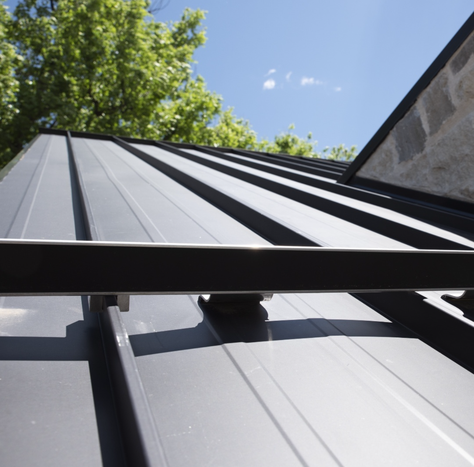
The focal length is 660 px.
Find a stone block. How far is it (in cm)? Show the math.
Position in the image: (438, 103)
Endpoints: (435, 133), (440, 73)
Apparent size = √((440 − 435)² + (133 − 73)²) = 60 px
Physical size ≈ 24.9 cm
Distance from the camera = focal length × physical size / apparent size = 660 × 24.9 / 60 = 273.9 cm
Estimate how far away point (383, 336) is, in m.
1.743
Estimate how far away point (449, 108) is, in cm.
267.0
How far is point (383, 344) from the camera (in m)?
1.710
